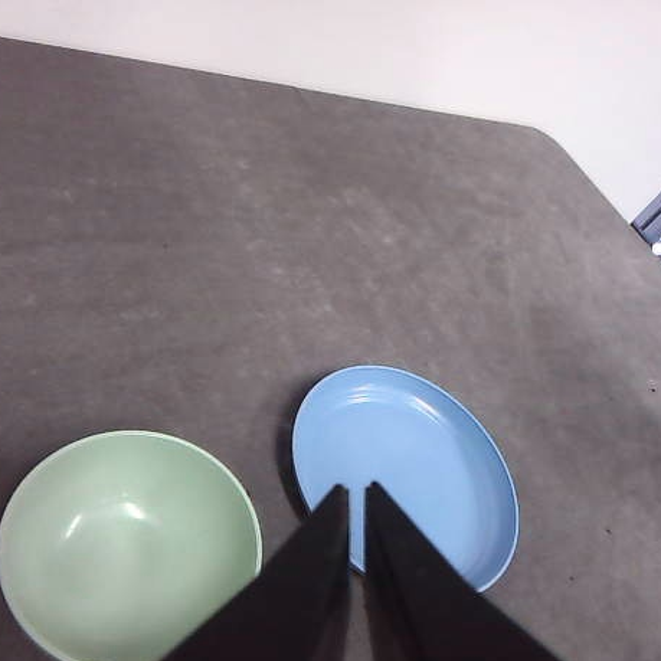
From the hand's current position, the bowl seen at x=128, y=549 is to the left.
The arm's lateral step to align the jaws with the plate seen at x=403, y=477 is 3.6cm to the right.
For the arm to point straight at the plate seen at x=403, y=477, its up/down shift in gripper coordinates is 21.3cm down.
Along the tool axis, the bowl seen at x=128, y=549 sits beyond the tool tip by 22.3cm.
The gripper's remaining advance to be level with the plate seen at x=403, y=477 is 35.2cm.
